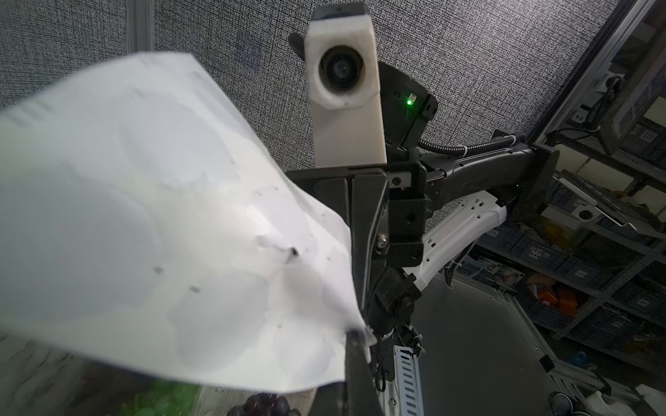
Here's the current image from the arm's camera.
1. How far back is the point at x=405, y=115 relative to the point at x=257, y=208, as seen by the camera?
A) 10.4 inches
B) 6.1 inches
B)
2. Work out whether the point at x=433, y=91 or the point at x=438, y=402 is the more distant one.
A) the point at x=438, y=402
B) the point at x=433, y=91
B)
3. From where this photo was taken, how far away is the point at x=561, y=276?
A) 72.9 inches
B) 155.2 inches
A)
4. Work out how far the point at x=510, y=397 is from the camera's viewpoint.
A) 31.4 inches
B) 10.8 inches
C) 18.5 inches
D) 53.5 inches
C)
